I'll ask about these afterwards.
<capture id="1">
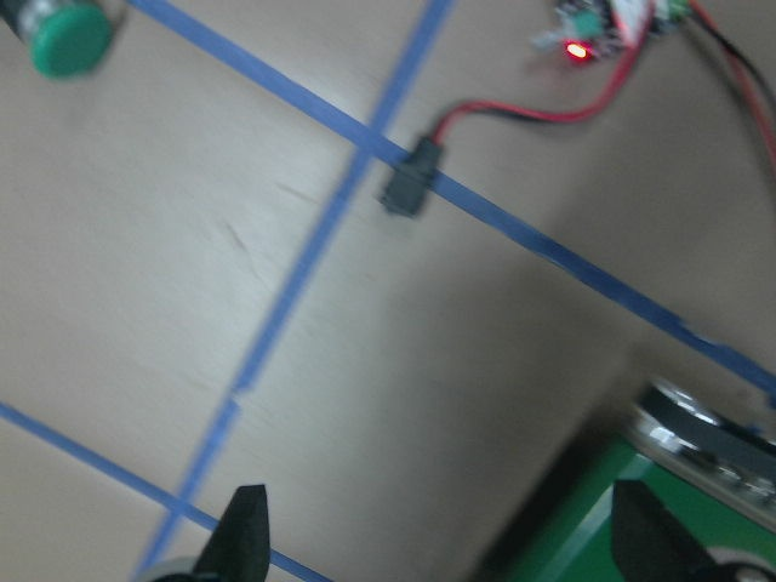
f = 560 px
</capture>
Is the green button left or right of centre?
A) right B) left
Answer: B
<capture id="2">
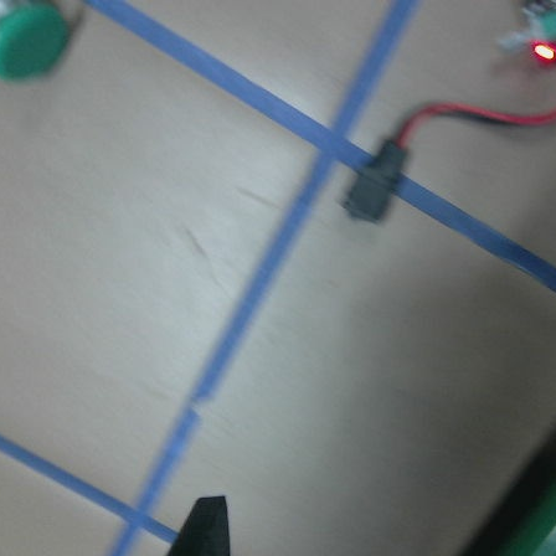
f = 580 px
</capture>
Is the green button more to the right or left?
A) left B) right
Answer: A
